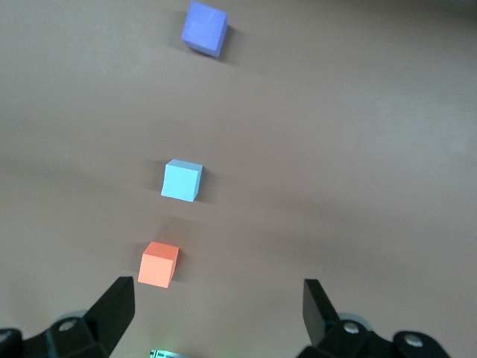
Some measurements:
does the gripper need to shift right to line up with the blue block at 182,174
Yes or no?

no

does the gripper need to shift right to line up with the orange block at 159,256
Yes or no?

no

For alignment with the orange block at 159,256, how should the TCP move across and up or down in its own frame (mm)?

left: 144mm, down: 137mm

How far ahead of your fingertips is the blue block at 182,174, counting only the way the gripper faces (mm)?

approx. 360mm

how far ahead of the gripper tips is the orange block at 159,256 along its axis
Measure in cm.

approx. 39cm

